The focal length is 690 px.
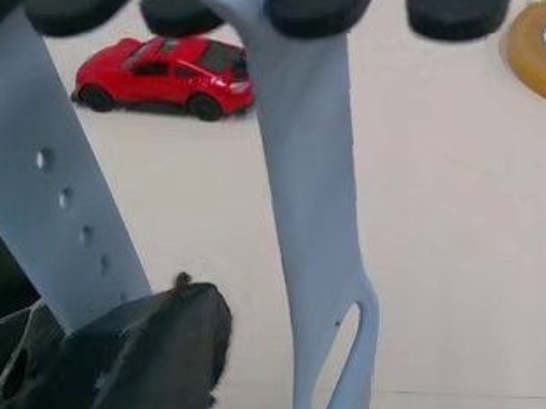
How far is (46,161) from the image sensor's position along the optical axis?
8.8 cm

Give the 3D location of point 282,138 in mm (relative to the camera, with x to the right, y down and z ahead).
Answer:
(1, -7, 75)

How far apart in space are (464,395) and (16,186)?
17.5cm

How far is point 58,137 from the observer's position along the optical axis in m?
0.088

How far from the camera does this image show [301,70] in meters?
0.073

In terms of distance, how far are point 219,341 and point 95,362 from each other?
31 mm

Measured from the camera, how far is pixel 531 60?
34.8 cm

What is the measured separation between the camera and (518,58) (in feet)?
1.161

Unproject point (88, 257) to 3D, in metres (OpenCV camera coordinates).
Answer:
(-0.024, 0.007, 0.095)

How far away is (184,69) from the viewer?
13.79 inches

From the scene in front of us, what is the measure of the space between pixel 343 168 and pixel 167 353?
0.114 feet

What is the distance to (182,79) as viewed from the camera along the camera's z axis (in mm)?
351

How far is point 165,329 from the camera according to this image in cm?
7.8

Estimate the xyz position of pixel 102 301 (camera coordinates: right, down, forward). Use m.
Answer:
(-0.023, 0.013, 0.099)

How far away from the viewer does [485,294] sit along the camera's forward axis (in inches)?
9.73
